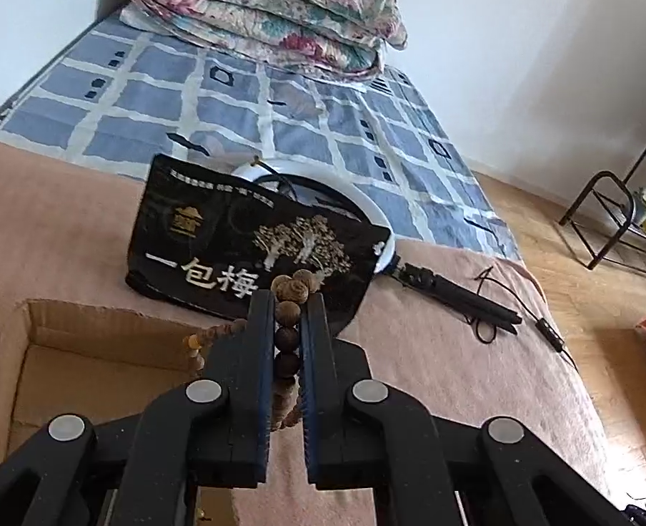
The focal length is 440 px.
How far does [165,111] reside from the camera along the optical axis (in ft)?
2.250

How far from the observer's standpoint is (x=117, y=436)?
69 millimetres

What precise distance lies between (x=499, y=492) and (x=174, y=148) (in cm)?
65.4

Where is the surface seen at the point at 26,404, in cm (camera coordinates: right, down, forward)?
(-23.2, 12.6, 28.5)

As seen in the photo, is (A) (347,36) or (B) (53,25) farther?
(A) (347,36)

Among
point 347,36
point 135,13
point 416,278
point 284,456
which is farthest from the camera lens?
point 347,36

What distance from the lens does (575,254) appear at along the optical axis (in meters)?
1.821

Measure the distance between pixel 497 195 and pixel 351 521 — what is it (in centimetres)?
179.5

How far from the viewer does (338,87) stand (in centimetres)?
110.9

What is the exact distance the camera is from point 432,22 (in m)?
1.440

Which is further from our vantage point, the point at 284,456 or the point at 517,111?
the point at 517,111

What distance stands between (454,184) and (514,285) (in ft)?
1.089

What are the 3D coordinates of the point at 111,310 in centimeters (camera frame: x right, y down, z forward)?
(-16.6, 4.3, 32.3)

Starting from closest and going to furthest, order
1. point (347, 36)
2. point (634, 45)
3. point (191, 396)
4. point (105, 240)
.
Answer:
1. point (191, 396)
2. point (105, 240)
3. point (347, 36)
4. point (634, 45)

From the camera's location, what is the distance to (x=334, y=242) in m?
0.417

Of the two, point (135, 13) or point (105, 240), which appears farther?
point (135, 13)

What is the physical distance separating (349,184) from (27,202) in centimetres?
48.6

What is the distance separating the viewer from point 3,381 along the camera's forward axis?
25.9cm

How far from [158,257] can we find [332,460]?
357mm

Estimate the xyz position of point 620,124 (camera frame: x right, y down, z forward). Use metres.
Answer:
(1.593, -0.642, 1.854)

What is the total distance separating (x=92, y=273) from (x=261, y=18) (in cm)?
81.5

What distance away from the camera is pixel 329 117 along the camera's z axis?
3.098ft

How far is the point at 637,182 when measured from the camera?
181.0cm
